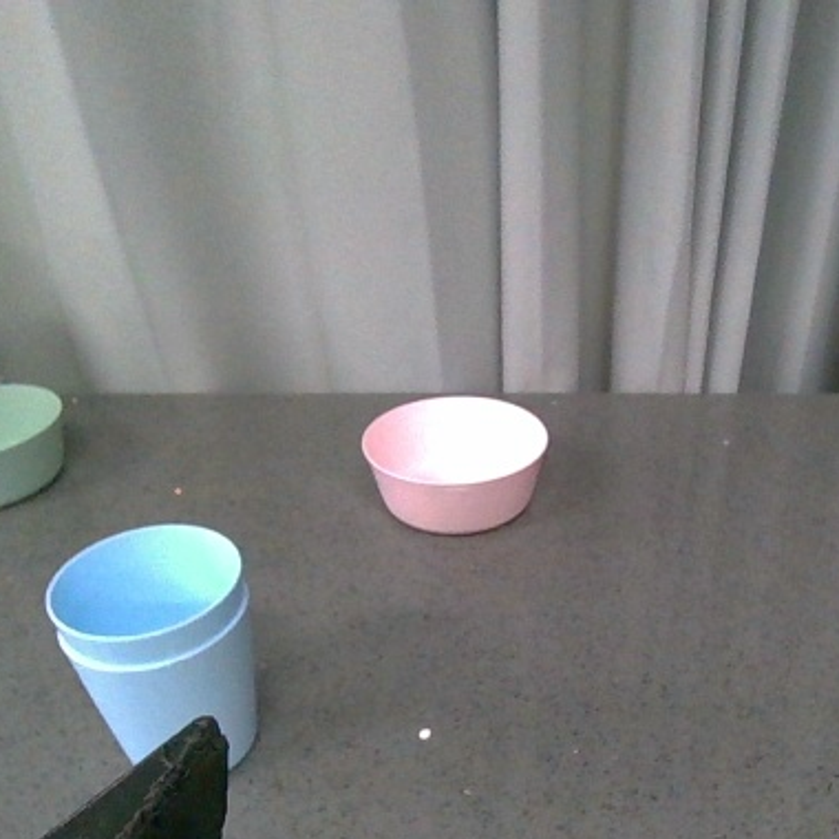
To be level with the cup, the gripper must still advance 253 millimeters.
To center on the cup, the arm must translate left.
